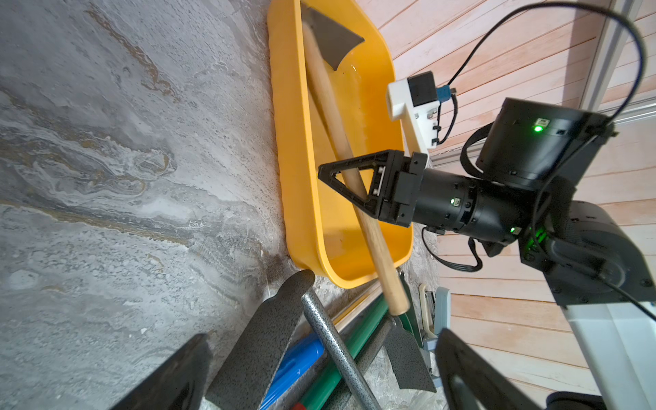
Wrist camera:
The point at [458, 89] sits 54.1 centimeters from the camera.
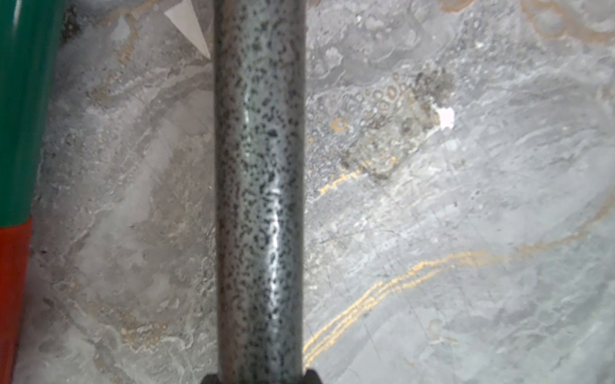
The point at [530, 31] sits 12.9 centimeters from the camera.
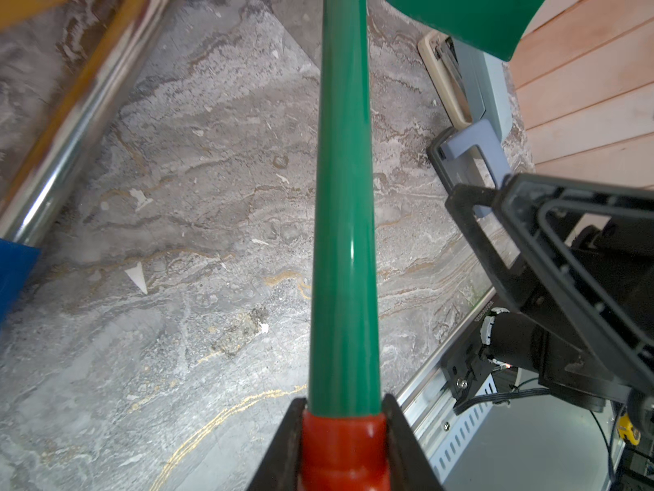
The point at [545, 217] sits 9.1 centimeters from the camera.
